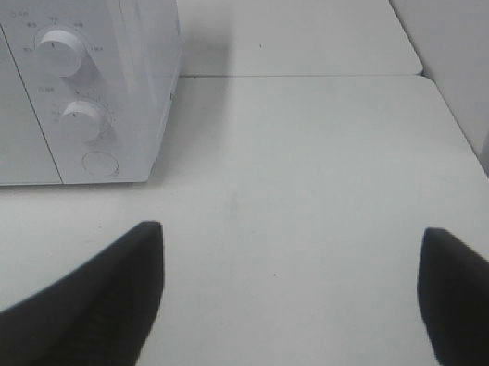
Q1. L/R offset to the round button at (60, 51) from the tips?
A1. Left by 7.4 inches.

